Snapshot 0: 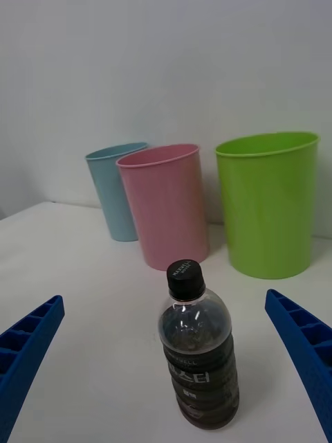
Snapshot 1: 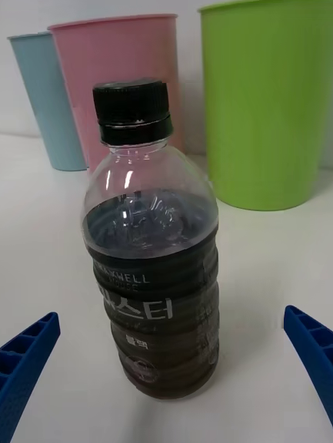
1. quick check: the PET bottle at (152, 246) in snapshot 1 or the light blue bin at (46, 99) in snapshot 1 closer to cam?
The PET bottle
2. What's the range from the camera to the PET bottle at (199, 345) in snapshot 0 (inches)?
About 8.9 in
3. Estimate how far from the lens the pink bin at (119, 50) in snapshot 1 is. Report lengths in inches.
About 13.4 in
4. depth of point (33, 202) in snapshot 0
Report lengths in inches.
About 50.9 in
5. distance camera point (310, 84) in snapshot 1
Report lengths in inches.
About 12.2 in
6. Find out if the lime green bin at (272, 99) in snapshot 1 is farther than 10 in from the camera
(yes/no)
Yes
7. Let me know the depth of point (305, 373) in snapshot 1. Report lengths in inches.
About 7.7 in
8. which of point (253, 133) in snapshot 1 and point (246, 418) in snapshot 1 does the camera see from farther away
Point (253, 133) in snapshot 1
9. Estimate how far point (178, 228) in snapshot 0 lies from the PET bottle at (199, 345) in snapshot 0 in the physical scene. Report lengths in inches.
About 11.6 in
